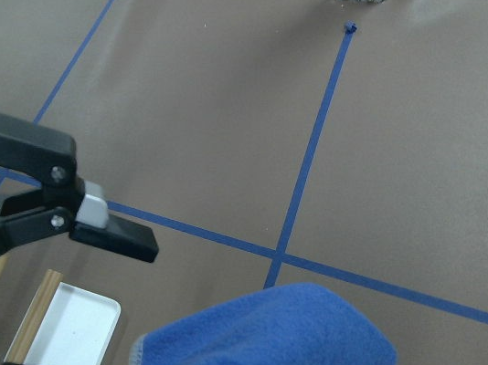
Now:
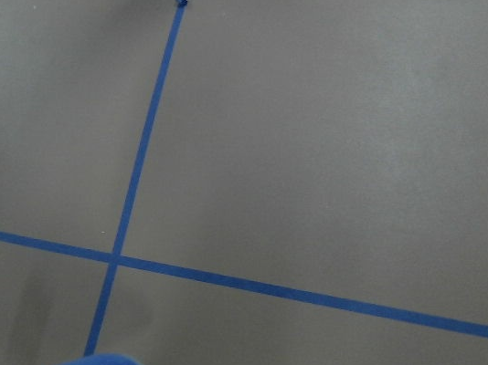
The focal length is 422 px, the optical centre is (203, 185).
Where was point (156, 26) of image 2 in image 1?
[324, 49]
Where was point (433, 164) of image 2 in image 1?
out of view
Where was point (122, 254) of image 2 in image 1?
[286, 252]
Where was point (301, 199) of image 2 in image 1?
[481, 219]
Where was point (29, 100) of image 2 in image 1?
[197, 105]
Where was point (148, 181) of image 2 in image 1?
[314, 186]
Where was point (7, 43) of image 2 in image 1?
[179, 54]
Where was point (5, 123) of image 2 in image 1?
[173, 123]
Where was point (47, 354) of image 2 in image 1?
hidden
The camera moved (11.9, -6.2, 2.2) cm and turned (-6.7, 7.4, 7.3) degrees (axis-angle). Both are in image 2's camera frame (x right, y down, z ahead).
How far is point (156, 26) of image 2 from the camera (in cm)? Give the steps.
In image 1: (324, 49)
Lens distortion: small
Without the rotation = (324, 49) rotated by (6.7, -7.4, -7.3) degrees = (250, -15)
Parallax in x = 250 - 156 = 94 px
Pixels from centre = 250 - 203 = 47 px
Depth = (focal length * move right - pixels from centre * move ahead) / parallax = (422 * 11.9 - 47 * 2.2) / 94 = (5021.8 - 103.4) / 94 = 4918.4 / 94 = 52.3 cm
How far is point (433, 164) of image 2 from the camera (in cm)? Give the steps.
In image 1: out of view, so can't triangulate
Estimated depth ~ 41.2 cm
